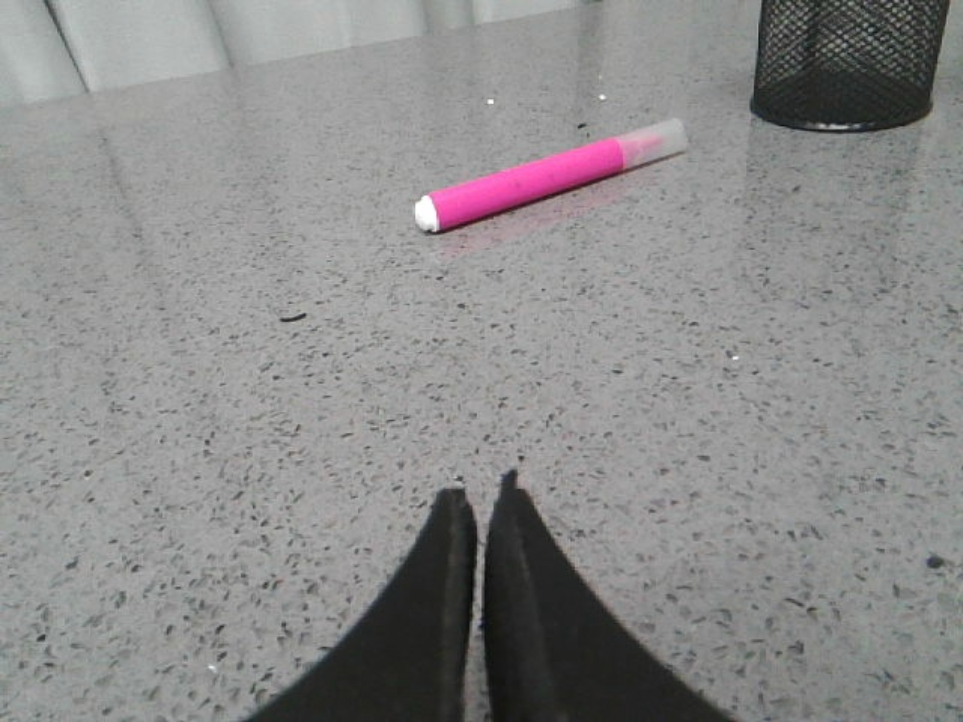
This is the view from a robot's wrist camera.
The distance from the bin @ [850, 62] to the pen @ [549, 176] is 14 centimetres.
